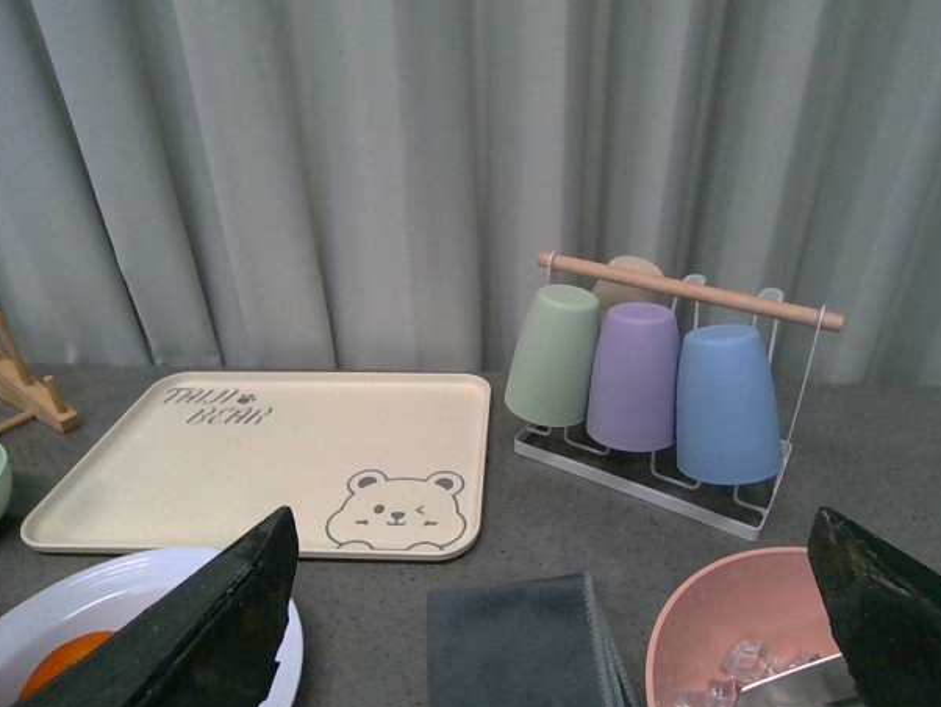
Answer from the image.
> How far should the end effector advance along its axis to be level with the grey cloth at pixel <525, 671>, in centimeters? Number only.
17.1
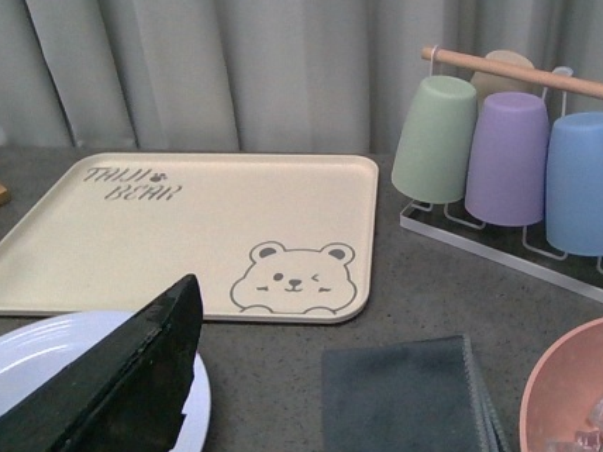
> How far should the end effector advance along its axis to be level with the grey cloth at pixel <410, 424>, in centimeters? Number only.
17.0
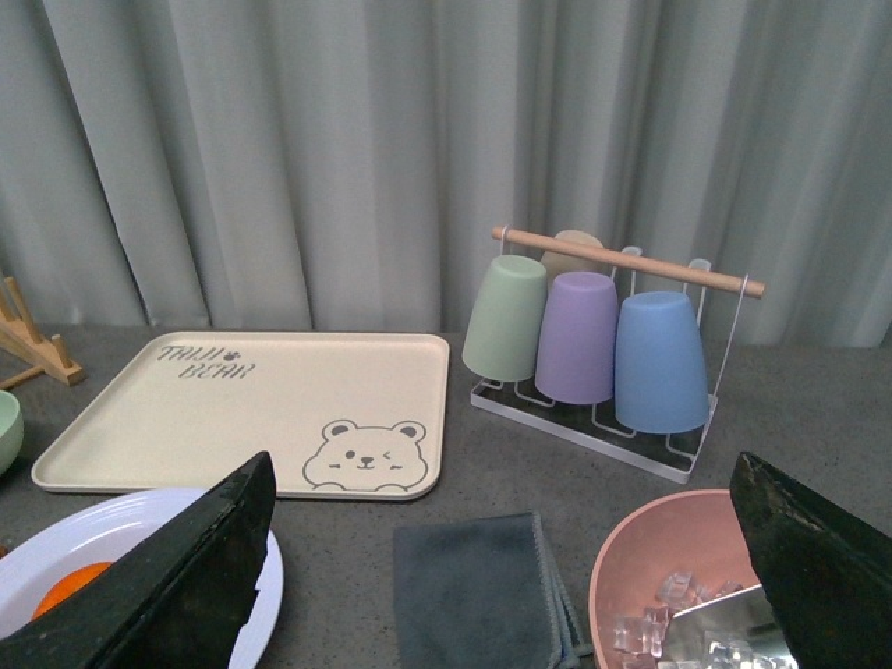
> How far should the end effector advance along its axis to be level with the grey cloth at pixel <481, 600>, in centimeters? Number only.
17.1
